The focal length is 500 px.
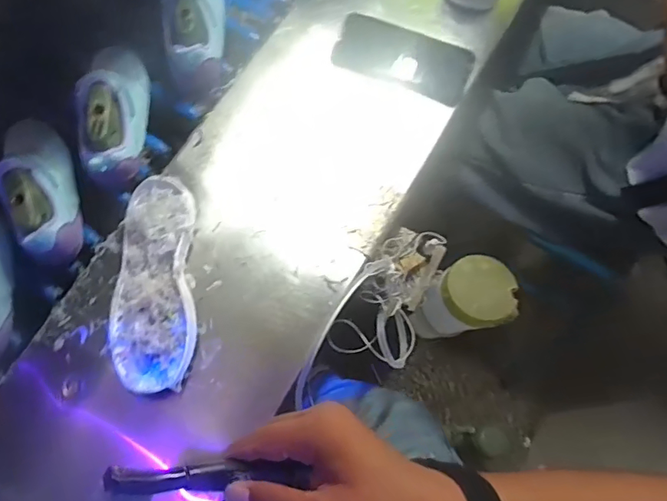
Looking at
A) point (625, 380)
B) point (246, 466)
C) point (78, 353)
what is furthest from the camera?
point (625, 380)

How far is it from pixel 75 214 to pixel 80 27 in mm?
454

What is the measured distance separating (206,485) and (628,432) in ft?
3.087

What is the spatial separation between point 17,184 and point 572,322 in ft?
2.804

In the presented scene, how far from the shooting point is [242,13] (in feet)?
2.224

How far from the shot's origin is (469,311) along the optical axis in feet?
1.782

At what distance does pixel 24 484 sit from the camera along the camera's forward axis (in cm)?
46.7

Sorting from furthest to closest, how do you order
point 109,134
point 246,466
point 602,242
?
1. point 602,242
2. point 109,134
3. point 246,466

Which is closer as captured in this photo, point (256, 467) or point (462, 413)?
point (256, 467)

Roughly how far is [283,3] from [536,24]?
1.397 ft

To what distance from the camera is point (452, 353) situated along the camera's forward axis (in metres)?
1.190

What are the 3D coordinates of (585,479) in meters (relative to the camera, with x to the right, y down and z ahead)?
(0.161, 0.152, 0.350)

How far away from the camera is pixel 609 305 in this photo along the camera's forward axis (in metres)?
0.822

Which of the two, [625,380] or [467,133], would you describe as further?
[625,380]

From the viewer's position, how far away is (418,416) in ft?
1.930

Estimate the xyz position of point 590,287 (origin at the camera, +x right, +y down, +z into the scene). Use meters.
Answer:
(0.374, 0.061, 0.827)

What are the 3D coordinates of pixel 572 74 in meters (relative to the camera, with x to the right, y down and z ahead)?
(0.341, -0.255, 0.841)

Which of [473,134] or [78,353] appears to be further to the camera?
[473,134]

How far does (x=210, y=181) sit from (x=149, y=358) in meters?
0.246

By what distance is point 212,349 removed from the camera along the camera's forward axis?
465mm

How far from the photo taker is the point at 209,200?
1.945 ft

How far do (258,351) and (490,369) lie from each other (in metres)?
0.806

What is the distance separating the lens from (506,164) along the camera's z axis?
756 millimetres
